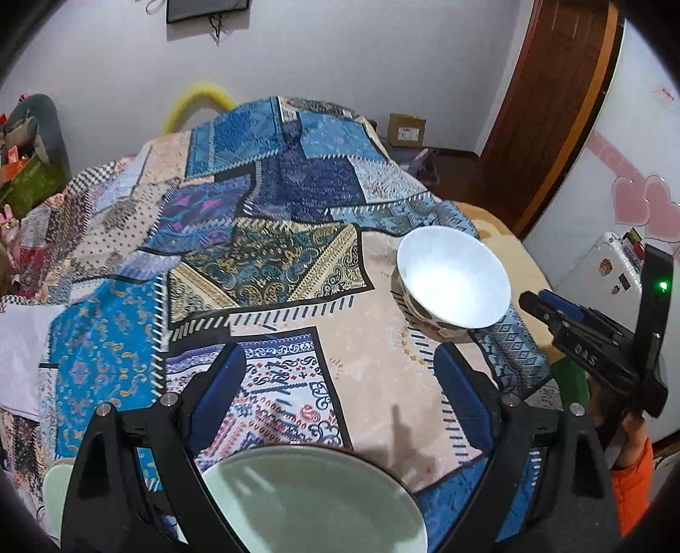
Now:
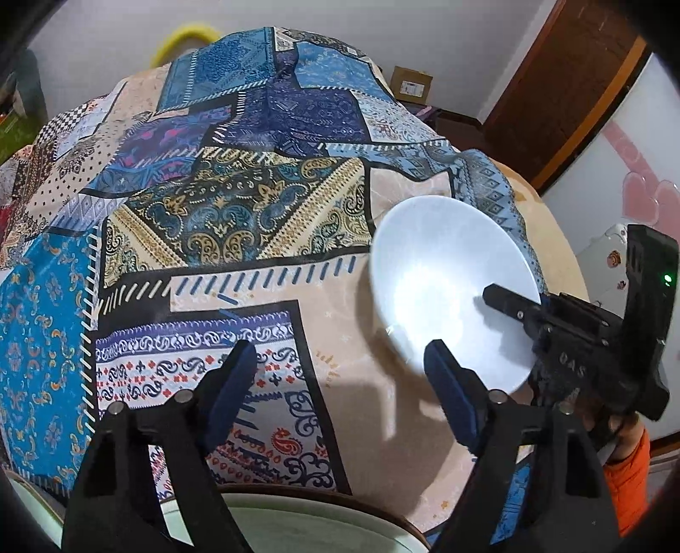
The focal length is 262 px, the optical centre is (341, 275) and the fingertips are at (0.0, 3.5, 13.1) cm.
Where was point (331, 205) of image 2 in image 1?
[335, 262]
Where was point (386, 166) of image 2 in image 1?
[373, 229]
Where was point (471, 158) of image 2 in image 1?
[443, 211]
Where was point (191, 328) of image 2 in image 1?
[246, 346]
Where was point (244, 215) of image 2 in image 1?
[276, 272]
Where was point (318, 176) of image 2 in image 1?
[324, 242]
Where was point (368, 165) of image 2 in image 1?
[359, 230]
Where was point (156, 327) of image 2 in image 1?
[220, 346]
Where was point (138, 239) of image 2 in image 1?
[200, 289]
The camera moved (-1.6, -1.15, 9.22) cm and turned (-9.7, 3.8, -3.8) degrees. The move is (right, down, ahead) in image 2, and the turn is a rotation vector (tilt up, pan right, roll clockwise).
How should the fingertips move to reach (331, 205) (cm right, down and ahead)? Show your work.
Match in image 1: (335, 262)
Lens distortion: small
Corrected for the turn = (335, 262) rotated by (9.7, -3.8, 3.8) degrees = (320, 216)
Parallax in x = 320 - 331 = -11 px
Pixels from centre = 320 - 341 = -21 px
Depth = (focal length * move right - pixels from centre * move ahead) / parallax = (262 * (-1.6) - (-21) * 9.22) / (-11) = (-419.2 - (-193.62)) / (-11) = -225.58 / (-11) = 20.5 cm
Right of the camera = (x - centre x) * depth / focal length = (331 - 341) * 20.5 / 262 = -0.8 cm
Down from the camera = (y - centre y) * depth / focal length = (205 - 275) * 20.5 / 262 = -5.5 cm
From the fingertips = (right, down, depth) - fingertips = (-0.8, -5.5, 20.5) - (0.0, 3.5, 13.1) = (-0.8, -9.0, 7.4) cm
Between the fingers? no
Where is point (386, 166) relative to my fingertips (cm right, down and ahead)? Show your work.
Match in image 1: (373, 229)
Lens distortion: too large to triangulate
Estimated depth ≈ 21.9 cm
Right of the camera ≈ 4.1 cm
Down from the camera ≈ -9.8 cm
From the fingertips = (right, down, depth) - fingertips = (4.1, -9.8, 21.9) - (0.0, 3.5, 13.1) = (4.1, -13.3, 8.8) cm
Between the fingers? no
